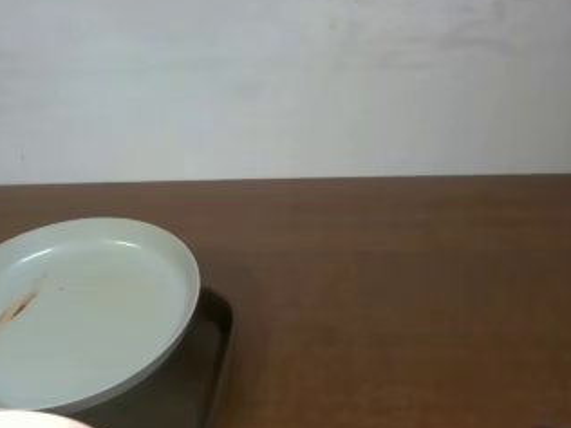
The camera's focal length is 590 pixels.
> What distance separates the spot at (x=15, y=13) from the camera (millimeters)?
572 millimeters.
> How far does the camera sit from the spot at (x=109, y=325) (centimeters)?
39.0 centimeters.
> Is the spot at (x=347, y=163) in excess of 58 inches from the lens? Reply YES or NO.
NO.
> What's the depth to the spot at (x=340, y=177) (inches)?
Estimated at 24.8 inches.
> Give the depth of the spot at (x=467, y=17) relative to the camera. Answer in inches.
21.8 inches.
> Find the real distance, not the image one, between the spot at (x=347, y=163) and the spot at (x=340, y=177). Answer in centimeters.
They're about 1.8 centimeters apart.
